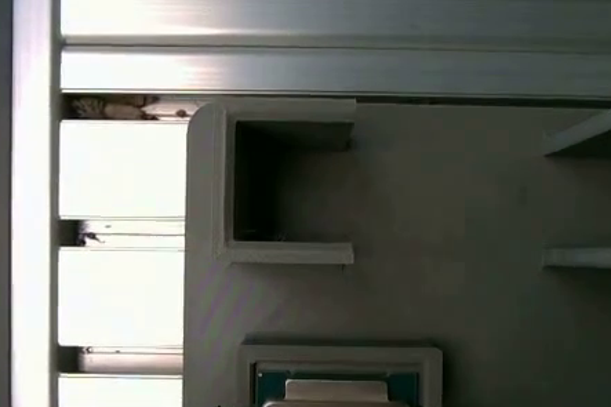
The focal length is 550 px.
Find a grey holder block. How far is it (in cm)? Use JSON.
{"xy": [262, 137], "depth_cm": 14.6}
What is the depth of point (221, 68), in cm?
17.1
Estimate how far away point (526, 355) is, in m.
0.165
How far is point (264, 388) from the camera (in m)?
0.153
